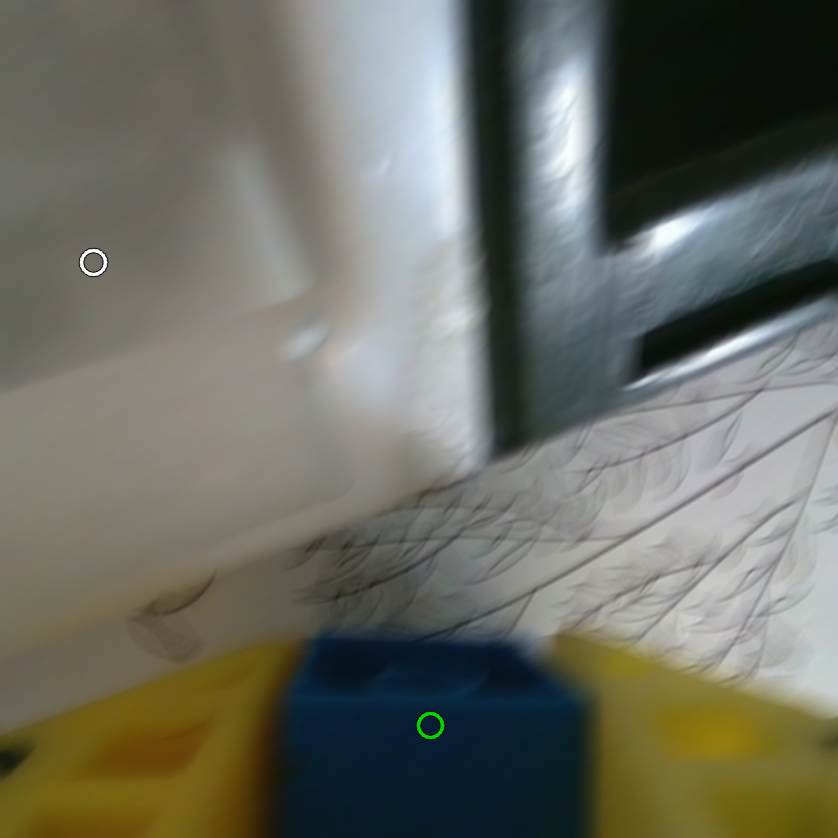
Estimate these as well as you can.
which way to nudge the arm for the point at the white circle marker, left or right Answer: Left!
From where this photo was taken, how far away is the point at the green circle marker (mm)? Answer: That's 68 millimetres.
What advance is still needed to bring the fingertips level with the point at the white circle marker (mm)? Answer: Estimated 26 millimetres.
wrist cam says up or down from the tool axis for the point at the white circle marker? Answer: Camera frame says up.
